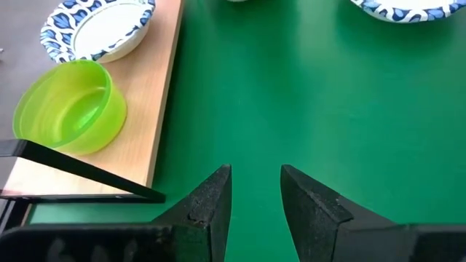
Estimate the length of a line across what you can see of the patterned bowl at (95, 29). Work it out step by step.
Actual size ≈ 15.3 cm
Edges: (41, 31), (146, 31)
Apparent size = 146 − 41 = 105 px
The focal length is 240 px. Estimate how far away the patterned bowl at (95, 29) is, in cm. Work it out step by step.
Distance = focal length × actual size ÷ apparent size = 240 × 15.3 ÷ 105 = 35.0 cm
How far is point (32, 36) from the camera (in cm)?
203.6
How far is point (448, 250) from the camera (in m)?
0.036
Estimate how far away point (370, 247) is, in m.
0.046
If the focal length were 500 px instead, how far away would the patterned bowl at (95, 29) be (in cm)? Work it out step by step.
Distance = focal length × actual size ÷ apparent size = 500 × 15.3 ÷ 105 = 72.9 cm
